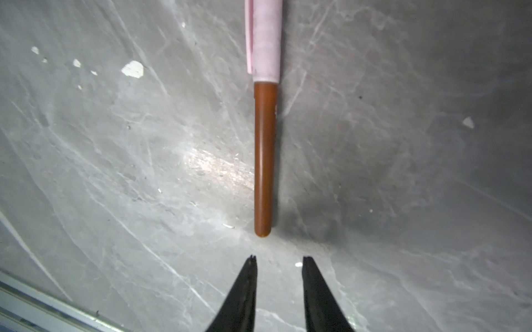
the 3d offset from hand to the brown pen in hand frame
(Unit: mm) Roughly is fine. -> 6 mm to the left, 43 mm up, 25 mm forward
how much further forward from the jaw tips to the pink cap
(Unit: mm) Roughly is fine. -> 35 mm
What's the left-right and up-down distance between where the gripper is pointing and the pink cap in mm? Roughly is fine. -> 5 mm to the left, 95 mm up
